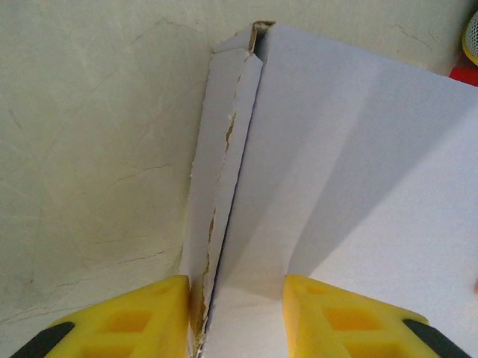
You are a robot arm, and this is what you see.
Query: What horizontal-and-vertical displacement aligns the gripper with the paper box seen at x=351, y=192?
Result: Right: 39 millimeters, up: 25 millimeters
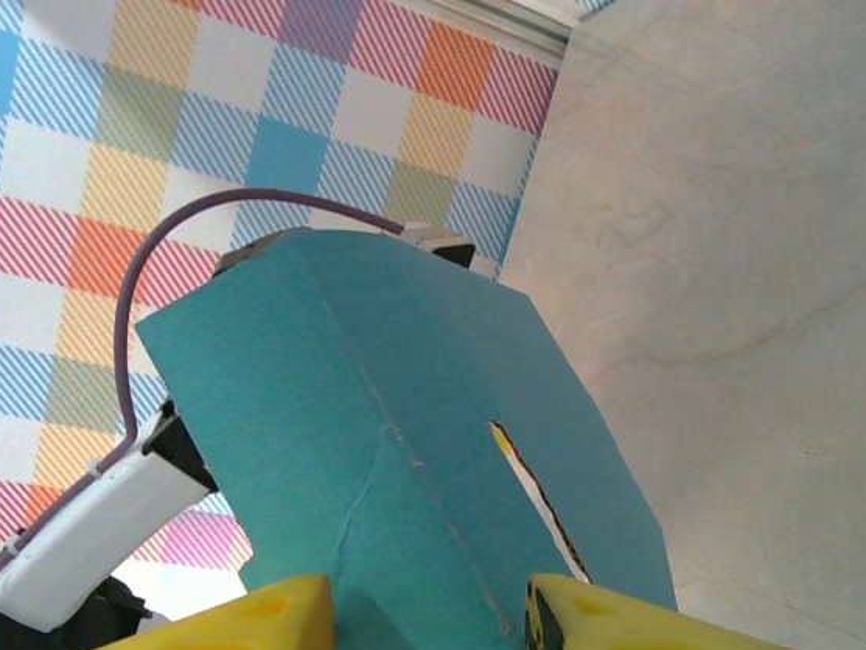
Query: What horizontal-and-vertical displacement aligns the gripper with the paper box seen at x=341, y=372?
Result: Left: 14 millimeters, up: 28 millimeters
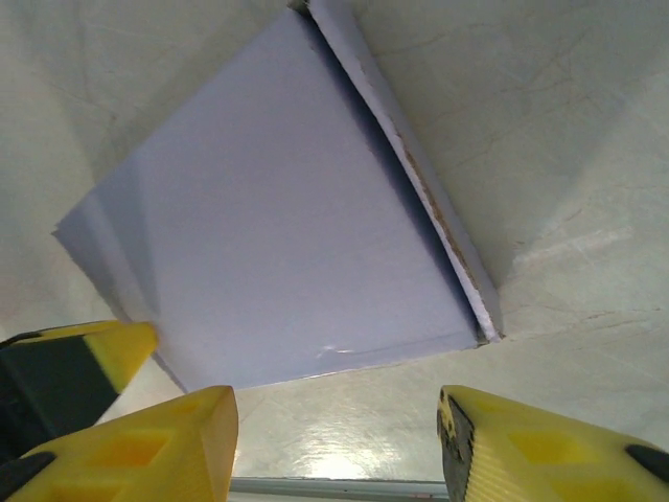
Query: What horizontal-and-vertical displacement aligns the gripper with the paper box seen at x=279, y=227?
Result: Left: 22 millimeters, up: 9 millimeters
